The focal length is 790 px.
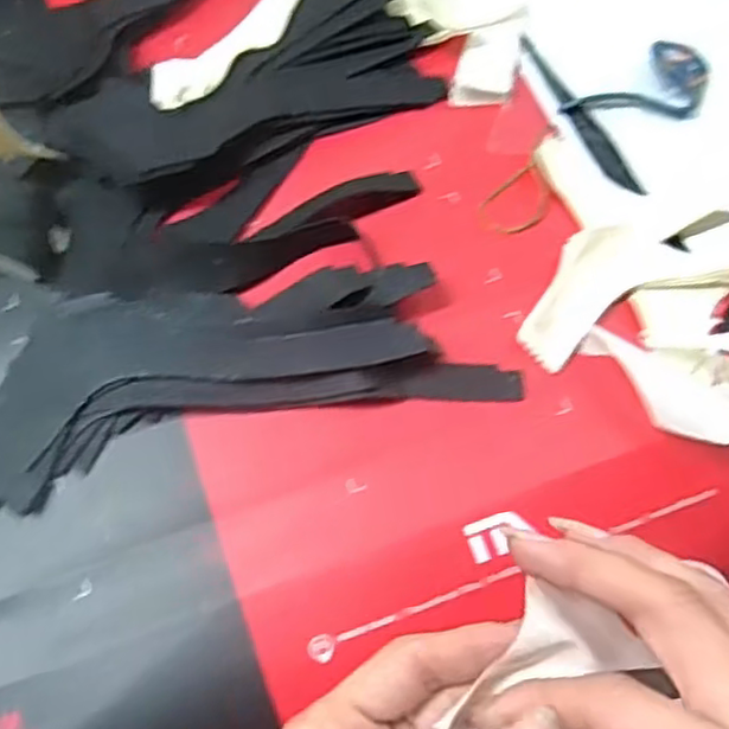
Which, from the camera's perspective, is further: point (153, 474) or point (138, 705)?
point (153, 474)

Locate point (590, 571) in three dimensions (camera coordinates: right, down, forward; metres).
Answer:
(0.065, 0.060, 0.232)

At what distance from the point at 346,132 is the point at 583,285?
5.55 inches

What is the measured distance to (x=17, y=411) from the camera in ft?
1.122

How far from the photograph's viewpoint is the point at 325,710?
0.229m

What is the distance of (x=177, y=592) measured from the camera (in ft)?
1.053

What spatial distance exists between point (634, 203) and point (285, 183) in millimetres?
170

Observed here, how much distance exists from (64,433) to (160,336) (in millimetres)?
60

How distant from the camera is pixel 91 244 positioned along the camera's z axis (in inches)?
14.61

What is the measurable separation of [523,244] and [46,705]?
0.947ft

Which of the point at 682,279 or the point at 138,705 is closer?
the point at 138,705

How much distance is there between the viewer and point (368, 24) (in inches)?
16.53

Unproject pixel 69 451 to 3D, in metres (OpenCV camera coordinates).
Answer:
(-0.130, 0.038, 0.339)

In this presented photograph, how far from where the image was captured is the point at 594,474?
338 millimetres

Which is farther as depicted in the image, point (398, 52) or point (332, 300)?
point (398, 52)

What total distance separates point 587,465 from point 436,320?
9.1 centimetres

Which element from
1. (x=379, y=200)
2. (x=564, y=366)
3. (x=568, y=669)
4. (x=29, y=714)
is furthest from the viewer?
(x=379, y=200)

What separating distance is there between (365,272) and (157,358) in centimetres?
10.1

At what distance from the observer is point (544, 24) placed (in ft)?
1.420

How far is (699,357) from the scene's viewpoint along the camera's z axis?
13.84 inches

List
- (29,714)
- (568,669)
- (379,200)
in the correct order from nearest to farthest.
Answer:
(568,669)
(29,714)
(379,200)

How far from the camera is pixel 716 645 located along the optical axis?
0.705ft

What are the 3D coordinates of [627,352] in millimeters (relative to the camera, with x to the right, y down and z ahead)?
(112, -5, 348)
